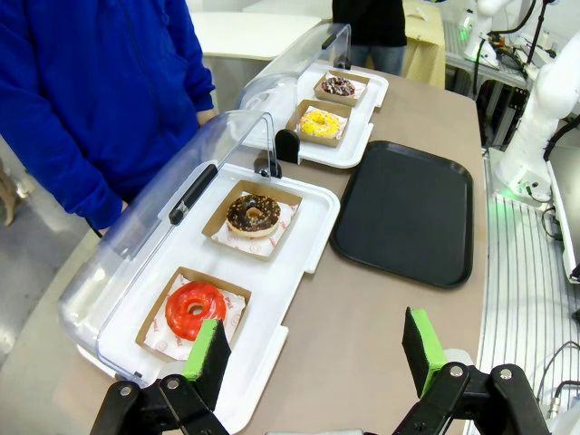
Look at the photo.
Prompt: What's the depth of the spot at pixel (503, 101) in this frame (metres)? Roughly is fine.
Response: Around 1.61 metres

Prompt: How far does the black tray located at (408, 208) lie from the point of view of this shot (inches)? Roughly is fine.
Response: Around 24 inches

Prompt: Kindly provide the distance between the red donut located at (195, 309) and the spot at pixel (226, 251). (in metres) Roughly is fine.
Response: Around 0.13 metres

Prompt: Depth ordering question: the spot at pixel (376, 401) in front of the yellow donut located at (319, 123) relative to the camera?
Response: Yes

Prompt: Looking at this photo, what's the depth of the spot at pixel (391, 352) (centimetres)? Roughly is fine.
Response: Around 44 centimetres

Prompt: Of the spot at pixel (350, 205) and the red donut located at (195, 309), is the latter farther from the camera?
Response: No

